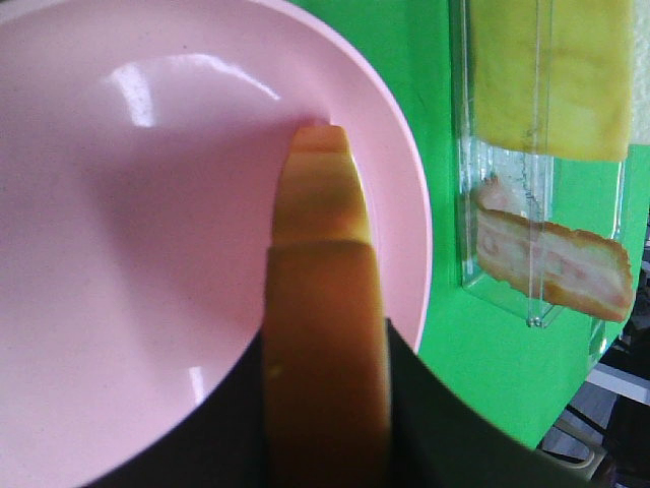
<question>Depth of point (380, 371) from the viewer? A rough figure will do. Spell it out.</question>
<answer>Seven centimetres</answer>
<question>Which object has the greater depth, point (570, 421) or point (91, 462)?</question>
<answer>Point (570, 421)</answer>
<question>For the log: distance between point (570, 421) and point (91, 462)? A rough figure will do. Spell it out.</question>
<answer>Two hundred eighty-seven centimetres</answer>
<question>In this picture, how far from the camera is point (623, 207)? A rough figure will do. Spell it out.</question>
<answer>Thirty-five centimetres</answer>
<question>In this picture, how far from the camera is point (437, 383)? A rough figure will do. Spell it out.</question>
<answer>Nine centimetres</answer>
